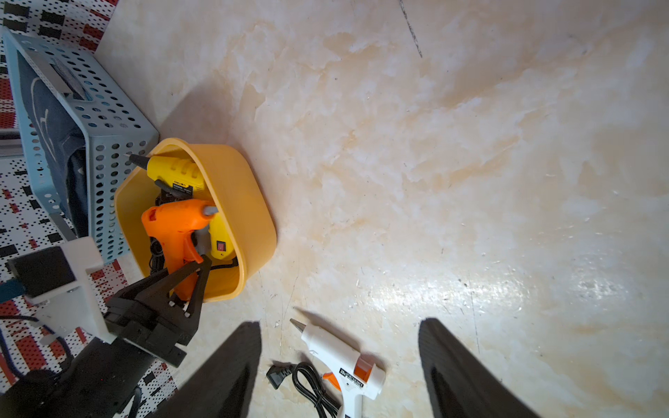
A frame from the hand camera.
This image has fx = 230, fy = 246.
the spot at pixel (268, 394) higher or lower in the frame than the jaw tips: lower
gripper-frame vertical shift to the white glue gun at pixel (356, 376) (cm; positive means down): 19
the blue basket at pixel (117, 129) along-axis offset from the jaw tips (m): 0.25
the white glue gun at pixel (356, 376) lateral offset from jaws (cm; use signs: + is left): -2
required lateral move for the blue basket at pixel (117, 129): left
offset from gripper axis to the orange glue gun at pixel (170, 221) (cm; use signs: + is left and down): 18, 4
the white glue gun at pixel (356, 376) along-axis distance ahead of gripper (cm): 9
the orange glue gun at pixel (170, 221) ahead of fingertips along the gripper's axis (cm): 16
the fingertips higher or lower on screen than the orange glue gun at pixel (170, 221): lower
